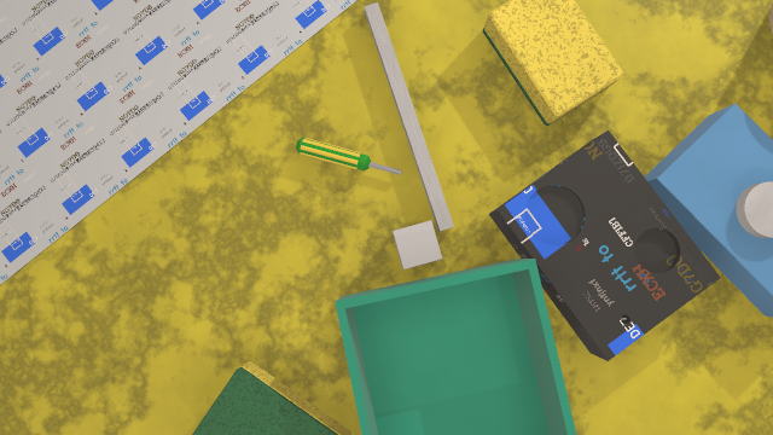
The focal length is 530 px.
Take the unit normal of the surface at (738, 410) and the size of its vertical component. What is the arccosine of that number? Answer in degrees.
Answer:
0
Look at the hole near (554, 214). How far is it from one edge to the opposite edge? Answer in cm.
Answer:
5.1
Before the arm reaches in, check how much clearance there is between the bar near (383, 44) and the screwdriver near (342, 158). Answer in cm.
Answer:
1.5
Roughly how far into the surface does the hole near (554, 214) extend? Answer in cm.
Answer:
0.4
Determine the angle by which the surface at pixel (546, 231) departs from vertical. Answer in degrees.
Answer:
90
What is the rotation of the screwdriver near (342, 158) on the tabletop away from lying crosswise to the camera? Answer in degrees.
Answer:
15
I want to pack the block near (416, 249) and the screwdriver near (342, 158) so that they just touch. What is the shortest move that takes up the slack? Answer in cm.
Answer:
4.8
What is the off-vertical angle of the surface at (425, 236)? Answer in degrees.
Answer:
90
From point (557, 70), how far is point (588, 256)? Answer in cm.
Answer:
16.3
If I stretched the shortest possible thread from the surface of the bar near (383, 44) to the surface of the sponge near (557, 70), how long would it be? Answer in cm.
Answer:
8.7
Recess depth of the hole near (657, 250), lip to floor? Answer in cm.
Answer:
0.7
